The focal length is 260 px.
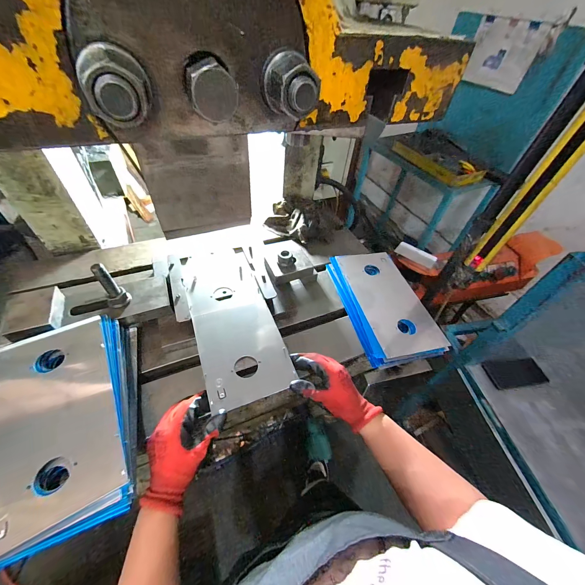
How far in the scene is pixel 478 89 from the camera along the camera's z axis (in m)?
1.233

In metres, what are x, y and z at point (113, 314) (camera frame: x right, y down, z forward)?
(-0.348, 0.043, 0.508)

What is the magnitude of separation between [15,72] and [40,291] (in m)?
0.463

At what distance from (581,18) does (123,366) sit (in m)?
1.671

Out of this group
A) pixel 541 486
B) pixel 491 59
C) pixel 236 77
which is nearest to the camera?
pixel 236 77

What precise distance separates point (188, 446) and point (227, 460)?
0.484 ft

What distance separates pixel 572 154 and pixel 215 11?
471mm

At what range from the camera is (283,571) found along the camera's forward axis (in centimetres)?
25.7

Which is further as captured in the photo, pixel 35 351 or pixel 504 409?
pixel 504 409

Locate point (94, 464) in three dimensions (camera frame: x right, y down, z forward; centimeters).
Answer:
(-39.3, 34.1, 52.0)

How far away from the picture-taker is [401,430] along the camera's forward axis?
41.3cm

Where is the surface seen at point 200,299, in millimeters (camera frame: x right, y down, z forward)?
(-188, 14, 531)

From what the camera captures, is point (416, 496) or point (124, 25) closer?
point (124, 25)

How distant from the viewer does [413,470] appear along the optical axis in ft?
1.238

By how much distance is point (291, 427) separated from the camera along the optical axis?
20.36 inches

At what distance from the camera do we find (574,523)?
54.1 cm

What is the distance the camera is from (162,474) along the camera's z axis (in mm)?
347

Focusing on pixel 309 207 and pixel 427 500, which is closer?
pixel 427 500

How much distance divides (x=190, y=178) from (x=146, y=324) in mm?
298

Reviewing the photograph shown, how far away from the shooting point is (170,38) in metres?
0.156

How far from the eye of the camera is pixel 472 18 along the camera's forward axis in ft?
3.835

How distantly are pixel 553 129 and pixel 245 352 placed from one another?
60.3cm

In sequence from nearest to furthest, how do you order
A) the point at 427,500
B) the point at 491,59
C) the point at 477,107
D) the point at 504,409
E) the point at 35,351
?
the point at 427,500
the point at 35,351
the point at 504,409
the point at 491,59
the point at 477,107
